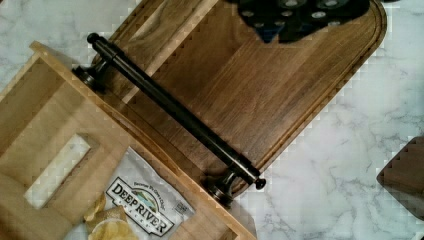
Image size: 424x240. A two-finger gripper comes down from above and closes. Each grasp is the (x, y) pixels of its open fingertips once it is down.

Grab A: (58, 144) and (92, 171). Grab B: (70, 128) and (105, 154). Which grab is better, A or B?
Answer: A

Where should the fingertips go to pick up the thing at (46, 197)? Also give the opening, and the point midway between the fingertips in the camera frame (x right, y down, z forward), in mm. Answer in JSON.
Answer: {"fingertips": [[53, 157], [80, 180]], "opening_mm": 53, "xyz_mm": [-224, 77, 461]}

